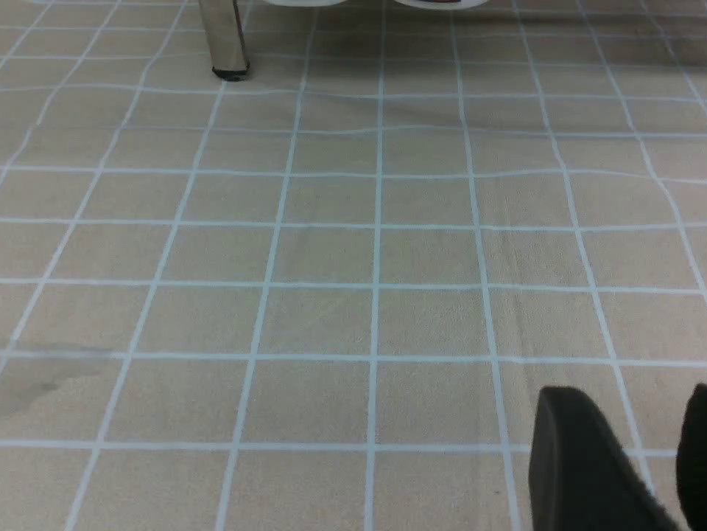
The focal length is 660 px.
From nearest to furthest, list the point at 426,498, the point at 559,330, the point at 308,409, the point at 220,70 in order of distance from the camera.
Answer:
the point at 426,498, the point at 308,409, the point at 559,330, the point at 220,70

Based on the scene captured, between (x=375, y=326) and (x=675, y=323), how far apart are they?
12.5 centimetres

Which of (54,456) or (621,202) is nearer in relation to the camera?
(54,456)

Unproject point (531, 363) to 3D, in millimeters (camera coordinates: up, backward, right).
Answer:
(-39, -261, 71)

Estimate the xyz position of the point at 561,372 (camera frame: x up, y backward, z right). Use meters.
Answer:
(-0.042, -0.258, 0.081)

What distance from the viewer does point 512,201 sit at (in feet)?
1.086

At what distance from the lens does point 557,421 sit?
0.100 meters

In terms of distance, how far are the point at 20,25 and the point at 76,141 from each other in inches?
6.25

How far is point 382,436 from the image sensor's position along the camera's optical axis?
239 mm

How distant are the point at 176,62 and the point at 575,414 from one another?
392 mm

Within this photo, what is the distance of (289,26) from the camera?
0.466 metres

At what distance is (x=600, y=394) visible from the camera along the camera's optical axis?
25.0cm

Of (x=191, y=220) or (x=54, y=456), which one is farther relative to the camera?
(x=191, y=220)

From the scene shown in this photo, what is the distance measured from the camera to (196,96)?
40.3 cm

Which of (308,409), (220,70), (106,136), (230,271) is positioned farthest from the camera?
(220,70)

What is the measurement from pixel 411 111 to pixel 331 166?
0.069 m

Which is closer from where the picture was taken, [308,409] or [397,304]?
[308,409]

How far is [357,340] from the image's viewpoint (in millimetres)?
270

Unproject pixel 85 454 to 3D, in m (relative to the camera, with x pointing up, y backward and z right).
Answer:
(-0.066, -0.237, -0.094)

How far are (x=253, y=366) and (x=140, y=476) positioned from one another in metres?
0.056

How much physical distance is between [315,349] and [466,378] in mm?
61

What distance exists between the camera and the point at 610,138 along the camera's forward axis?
14.56 inches

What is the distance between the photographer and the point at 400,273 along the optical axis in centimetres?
29.6
